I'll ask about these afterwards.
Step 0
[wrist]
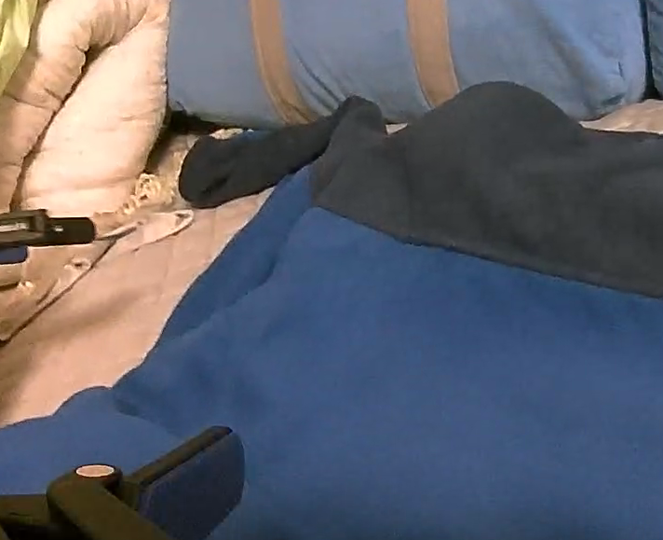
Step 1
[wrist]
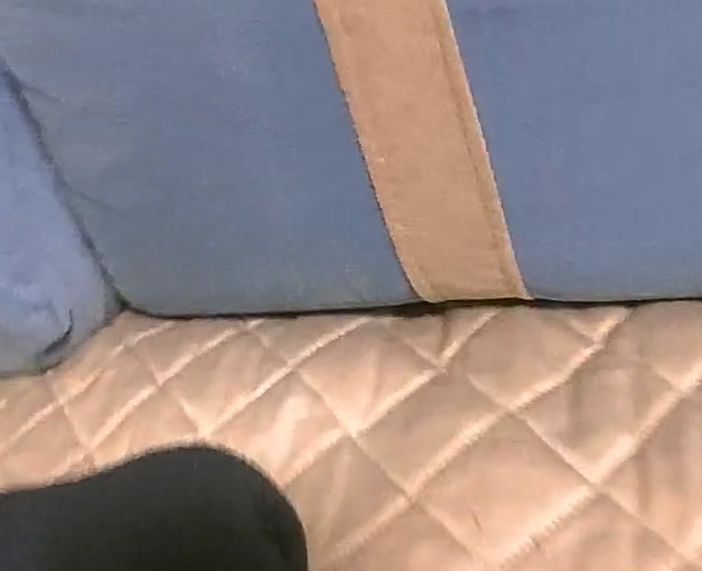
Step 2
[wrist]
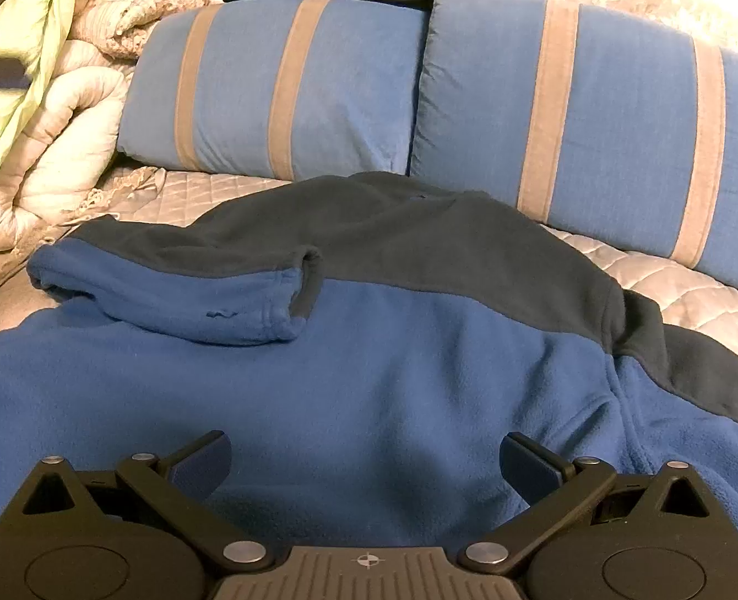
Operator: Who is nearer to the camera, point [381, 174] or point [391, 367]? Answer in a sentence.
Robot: Of point [381, 174] and point [391, 367], the shallower in depth is point [391, 367].
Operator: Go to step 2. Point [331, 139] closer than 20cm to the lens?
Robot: No.
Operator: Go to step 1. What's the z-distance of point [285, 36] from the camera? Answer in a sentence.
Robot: From where the picture was taken, point [285, 36] is about 24.3cm away.
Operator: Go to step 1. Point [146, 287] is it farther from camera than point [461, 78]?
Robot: Yes.
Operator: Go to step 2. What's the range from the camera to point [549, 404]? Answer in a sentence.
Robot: Judging by eye, point [549, 404] is 23.6cm from the camera.
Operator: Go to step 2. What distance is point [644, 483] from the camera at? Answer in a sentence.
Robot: Point [644, 483] has a depth from the camera of 7.2cm.
